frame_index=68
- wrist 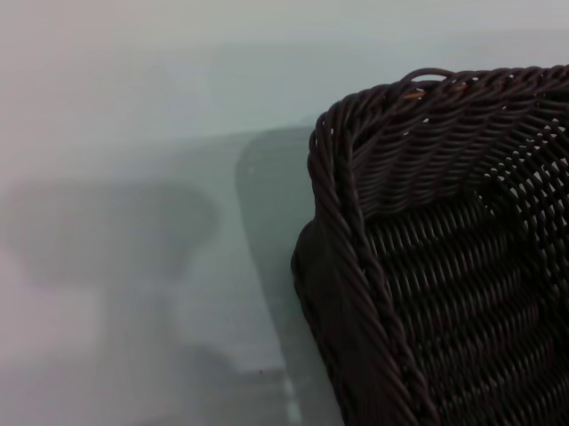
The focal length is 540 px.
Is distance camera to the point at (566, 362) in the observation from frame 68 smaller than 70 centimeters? Yes.
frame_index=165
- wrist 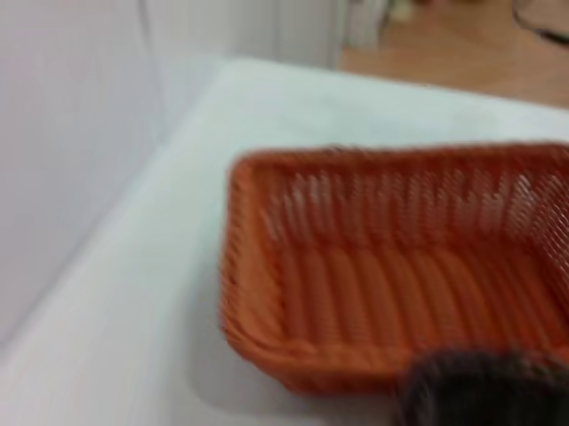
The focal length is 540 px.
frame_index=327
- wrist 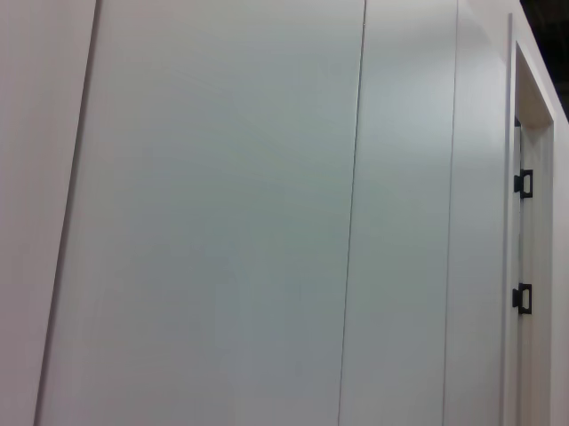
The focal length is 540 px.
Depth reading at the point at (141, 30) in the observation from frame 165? About 55.8 centimeters.
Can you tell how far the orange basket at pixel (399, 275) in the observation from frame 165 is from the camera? About 55.1 centimeters.
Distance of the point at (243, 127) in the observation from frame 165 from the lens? About 73.0 centimeters.
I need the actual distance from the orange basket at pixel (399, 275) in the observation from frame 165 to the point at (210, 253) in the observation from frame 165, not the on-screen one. About 19.8 centimeters.
